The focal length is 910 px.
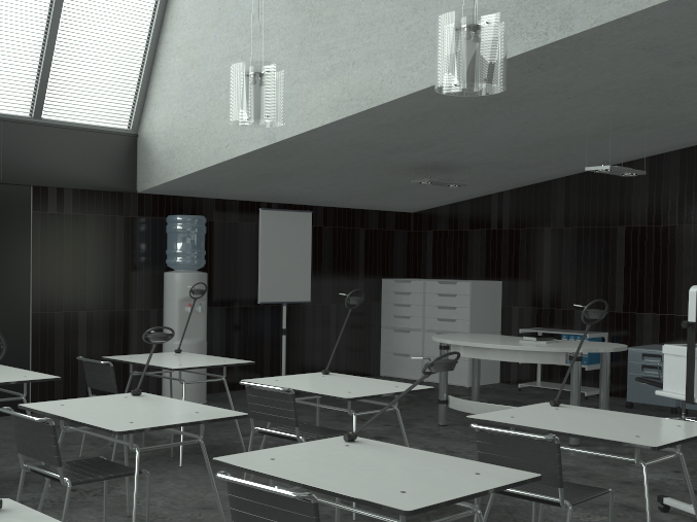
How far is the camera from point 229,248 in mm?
9302

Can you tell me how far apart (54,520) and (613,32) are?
14.3 feet

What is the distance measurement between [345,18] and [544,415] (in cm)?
359

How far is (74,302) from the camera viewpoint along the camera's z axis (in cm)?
802

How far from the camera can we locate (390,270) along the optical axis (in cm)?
1112

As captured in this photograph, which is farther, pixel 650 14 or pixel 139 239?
pixel 139 239

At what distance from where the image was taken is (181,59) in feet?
26.5

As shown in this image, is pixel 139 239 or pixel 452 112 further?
pixel 139 239

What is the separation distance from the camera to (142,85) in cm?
837

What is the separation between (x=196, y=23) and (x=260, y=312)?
3139 mm

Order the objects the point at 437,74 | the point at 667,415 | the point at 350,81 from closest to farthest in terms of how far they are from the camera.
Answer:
1. the point at 437,74
2. the point at 350,81
3. the point at 667,415

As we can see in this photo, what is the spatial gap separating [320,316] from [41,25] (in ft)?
14.4

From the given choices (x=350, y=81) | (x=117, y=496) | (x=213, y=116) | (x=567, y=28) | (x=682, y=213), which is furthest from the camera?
(x=682, y=213)

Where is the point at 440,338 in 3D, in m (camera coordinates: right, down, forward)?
(0.75, 0.64, 7.56)

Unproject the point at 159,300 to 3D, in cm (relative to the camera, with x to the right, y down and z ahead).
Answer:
(-182, 38, 868)

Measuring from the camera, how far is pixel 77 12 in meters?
7.74

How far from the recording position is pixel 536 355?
23.0 feet

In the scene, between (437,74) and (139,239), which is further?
(139,239)

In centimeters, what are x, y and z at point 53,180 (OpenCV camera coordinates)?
(-259, -70, 786)

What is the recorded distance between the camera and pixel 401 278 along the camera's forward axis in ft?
37.0

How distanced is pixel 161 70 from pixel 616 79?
4012mm

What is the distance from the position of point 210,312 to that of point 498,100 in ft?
12.7

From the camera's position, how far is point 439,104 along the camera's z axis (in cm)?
660
